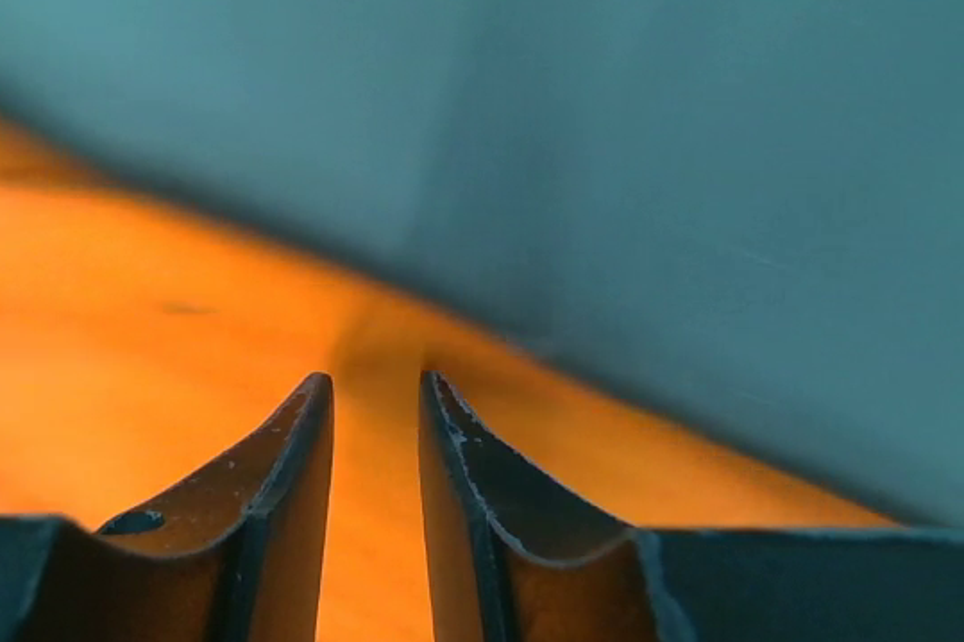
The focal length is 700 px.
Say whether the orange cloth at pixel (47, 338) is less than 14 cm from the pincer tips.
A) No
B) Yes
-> B
